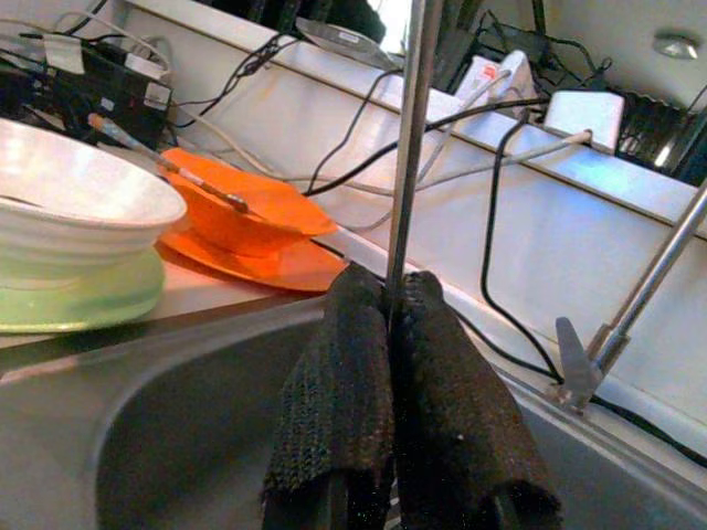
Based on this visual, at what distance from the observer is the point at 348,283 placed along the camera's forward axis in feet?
0.281

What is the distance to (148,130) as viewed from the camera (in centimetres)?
65.1

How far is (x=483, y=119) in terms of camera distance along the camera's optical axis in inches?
18.63

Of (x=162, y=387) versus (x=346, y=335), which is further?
(x=162, y=387)

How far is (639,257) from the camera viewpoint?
43.9 centimetres

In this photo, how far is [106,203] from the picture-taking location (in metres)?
0.284

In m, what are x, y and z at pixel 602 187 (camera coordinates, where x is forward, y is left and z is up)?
(0.436, -0.248, 0.073)

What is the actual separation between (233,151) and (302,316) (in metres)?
0.363

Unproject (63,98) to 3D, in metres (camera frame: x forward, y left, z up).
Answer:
(0.591, 0.391, 0.219)

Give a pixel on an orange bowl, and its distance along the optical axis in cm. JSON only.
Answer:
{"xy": [238, 211], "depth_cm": 37.0}

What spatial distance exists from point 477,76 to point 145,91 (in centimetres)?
45.9

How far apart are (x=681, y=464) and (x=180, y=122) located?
0.761 metres

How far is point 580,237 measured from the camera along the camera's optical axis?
1.514ft

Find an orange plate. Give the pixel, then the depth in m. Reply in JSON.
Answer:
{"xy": [277, 260], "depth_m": 0.454}

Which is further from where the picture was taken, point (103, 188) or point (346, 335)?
point (103, 188)

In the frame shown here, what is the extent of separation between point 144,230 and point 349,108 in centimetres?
39.2

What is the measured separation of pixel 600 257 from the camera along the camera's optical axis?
454mm

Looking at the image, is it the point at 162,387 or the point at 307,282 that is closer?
the point at 162,387

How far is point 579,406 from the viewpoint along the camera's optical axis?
41.7cm
